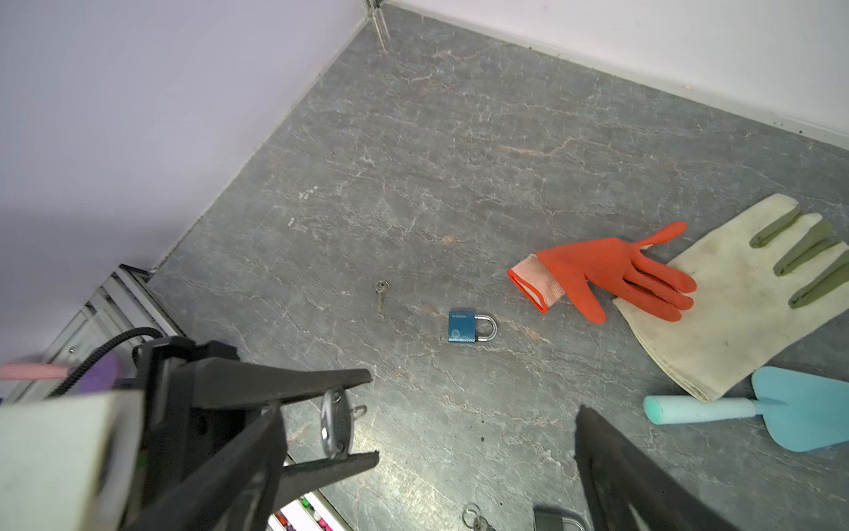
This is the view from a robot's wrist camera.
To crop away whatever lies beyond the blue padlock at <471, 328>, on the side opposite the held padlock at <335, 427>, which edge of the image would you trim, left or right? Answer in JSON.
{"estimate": "right"}

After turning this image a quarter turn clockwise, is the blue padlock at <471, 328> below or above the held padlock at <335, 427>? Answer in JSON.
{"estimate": "below"}

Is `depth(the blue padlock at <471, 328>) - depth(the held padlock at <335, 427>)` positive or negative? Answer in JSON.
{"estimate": "positive"}

